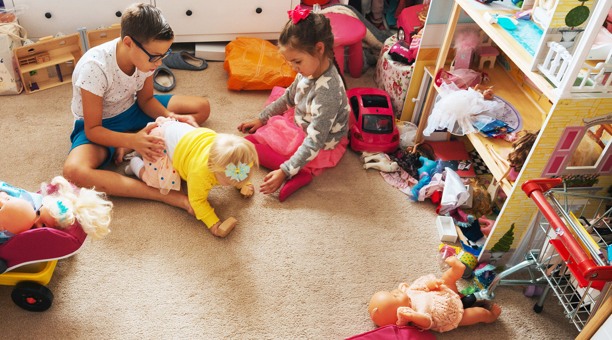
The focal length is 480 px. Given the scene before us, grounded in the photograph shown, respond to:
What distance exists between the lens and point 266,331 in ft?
5.24

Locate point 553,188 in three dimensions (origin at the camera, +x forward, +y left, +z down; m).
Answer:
(1.50, -0.75, 0.06)

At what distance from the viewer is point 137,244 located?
1827 mm

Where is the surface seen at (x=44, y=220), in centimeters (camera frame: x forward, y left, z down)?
(147, 81, 16)

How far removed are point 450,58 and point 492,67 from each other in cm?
19

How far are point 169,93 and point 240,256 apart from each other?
118cm

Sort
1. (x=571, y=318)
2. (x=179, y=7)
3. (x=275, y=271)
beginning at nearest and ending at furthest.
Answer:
1. (x=571, y=318)
2. (x=275, y=271)
3. (x=179, y=7)

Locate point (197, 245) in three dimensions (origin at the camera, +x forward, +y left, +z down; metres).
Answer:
(1.85, 0.42, 0.29)

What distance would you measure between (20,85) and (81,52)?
1.17ft

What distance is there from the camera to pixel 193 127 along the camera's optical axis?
2021mm

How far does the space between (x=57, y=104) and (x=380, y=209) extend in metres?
1.72

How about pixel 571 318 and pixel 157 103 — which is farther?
pixel 157 103

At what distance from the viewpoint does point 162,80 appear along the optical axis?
267 centimetres

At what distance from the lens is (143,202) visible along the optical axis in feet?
6.58

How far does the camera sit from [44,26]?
2.63 metres

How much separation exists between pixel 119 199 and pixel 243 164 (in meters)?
0.65

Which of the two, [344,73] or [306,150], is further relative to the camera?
[344,73]

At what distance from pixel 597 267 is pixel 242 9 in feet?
7.55

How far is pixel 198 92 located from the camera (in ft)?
8.63

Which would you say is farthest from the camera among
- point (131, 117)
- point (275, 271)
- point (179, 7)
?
point (179, 7)

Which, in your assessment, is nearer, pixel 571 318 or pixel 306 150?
pixel 571 318

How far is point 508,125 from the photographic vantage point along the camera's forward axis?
6.17 ft

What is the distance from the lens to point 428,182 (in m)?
2.09
